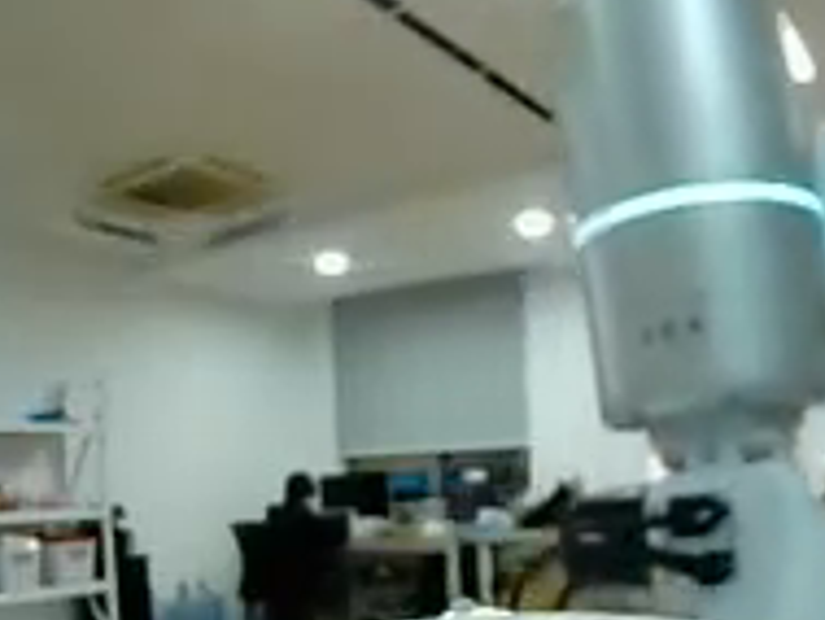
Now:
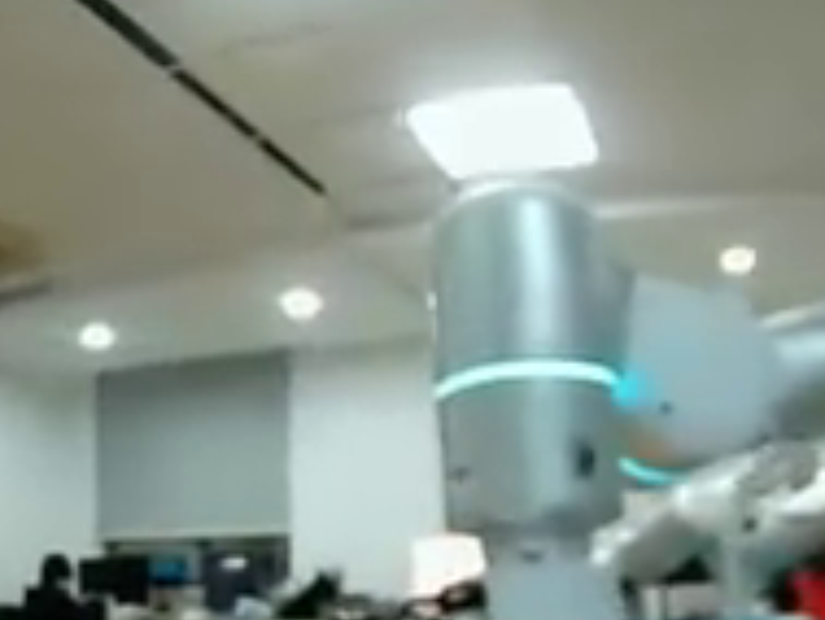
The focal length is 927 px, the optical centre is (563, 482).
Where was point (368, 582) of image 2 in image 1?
[607, 489]
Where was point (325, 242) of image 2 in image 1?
[553, 164]
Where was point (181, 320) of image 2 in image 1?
[413, 245]
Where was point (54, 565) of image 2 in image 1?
[297, 483]
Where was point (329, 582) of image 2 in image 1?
[568, 491]
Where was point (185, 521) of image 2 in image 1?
[425, 437]
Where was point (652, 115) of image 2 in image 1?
out of view
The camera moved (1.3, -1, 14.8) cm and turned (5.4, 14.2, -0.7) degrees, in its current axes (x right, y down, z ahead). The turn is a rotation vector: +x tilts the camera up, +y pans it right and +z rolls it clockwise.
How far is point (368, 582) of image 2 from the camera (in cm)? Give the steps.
In image 1: (607, 489)
Lens distortion: small
Corrected for the turn = (607, 489) rotated by (-5.4, -14.2, 0.7) degrees = (374, 577)
Disparity in x = 374 − 368 = 6 px, too small to triangulate
Depth by eye ≈ 514.1 cm
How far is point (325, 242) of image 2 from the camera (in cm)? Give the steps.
In image 1: (553, 164)
Lens distortion: too large to triangulate
Depth by eye ≈ 418.8 cm
